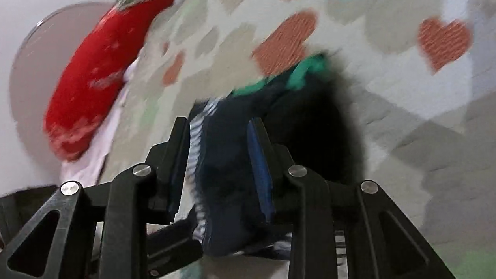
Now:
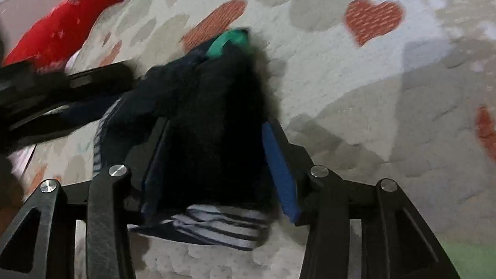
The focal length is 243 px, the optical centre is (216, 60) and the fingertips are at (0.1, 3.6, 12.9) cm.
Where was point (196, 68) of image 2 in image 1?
[276, 100]
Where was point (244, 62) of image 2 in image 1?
[324, 90]
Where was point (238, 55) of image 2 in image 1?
[318, 83]
